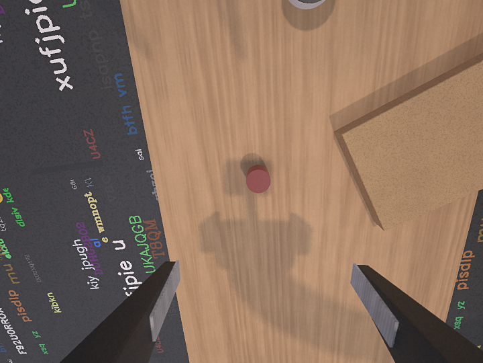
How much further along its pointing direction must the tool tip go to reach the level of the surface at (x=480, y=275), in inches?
Around 7.5 in.
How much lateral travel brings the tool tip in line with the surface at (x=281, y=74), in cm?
Right 2.9 cm.
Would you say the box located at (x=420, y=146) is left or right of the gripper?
Right.
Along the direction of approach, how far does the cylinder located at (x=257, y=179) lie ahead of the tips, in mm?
Around 166 mm.
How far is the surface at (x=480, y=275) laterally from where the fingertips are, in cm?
Right 32.0 cm.
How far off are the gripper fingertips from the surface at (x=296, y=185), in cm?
Around 19.8 cm.
